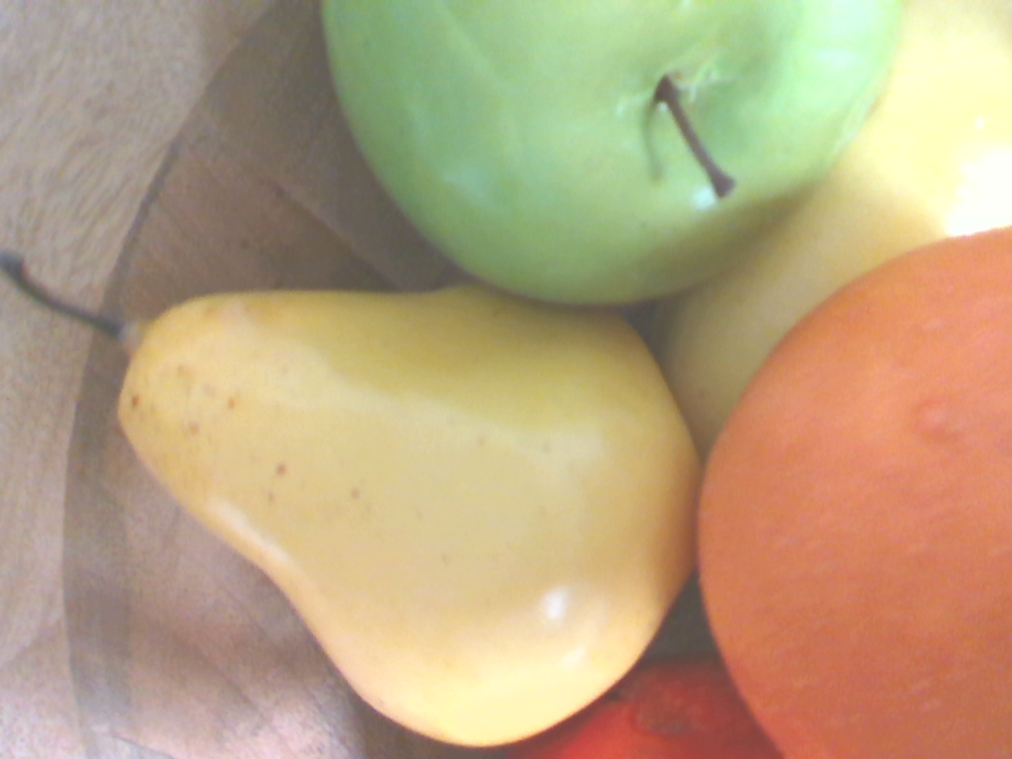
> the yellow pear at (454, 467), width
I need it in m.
0.072
